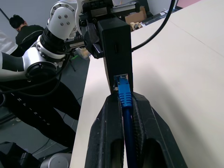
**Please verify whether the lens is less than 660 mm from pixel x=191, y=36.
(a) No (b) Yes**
(b) Yes

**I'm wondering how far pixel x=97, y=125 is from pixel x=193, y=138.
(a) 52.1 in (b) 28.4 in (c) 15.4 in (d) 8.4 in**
(d) 8.4 in

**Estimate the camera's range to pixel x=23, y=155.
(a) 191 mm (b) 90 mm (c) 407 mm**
(c) 407 mm

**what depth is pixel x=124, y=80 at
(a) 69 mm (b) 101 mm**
(b) 101 mm

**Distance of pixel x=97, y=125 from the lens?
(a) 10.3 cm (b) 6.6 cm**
(b) 6.6 cm

